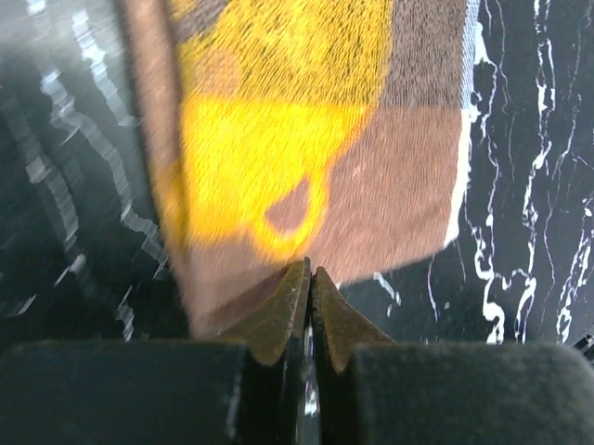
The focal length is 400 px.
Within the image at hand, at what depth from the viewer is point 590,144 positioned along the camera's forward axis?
11.05 inches

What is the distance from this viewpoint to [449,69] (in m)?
0.167

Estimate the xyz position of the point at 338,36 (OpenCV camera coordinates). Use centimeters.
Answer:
(1.4, -6.3, 13.5)

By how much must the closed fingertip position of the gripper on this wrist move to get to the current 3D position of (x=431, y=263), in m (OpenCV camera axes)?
(0.069, 0.002, 0.067)

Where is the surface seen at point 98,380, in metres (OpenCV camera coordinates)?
(-0.016, 0.013, 0.033)

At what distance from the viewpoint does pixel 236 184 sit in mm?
129

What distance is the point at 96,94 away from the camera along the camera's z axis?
4.58 inches

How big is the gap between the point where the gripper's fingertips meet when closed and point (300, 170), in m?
0.039

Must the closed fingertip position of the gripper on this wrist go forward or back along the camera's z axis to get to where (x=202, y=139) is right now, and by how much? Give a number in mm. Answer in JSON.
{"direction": "back", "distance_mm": 29}

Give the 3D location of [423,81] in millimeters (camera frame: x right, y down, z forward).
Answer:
(52, -58, 161)

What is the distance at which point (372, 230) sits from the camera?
0.549 ft

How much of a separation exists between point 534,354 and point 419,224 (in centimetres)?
15.5

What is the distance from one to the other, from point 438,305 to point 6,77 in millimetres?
218

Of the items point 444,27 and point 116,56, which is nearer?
point 116,56

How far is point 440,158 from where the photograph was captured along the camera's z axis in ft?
0.585

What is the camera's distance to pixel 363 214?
0.532 ft

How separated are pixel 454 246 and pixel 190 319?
6.05 inches

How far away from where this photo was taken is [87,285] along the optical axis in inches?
5.04

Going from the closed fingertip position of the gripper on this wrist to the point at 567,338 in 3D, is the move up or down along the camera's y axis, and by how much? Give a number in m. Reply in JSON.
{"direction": "down", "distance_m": 0.087}

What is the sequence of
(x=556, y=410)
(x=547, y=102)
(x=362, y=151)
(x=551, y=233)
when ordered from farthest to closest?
(x=551, y=233), (x=547, y=102), (x=362, y=151), (x=556, y=410)

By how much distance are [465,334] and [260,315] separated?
203 millimetres

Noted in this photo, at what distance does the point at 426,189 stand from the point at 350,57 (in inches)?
2.78

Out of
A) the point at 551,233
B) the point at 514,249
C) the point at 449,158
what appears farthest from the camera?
the point at 551,233

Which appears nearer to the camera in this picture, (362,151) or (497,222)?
(362,151)

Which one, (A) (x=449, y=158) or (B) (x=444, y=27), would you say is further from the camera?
(A) (x=449, y=158)

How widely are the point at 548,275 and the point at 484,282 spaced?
0.282ft

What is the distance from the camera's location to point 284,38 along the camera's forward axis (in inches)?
4.94
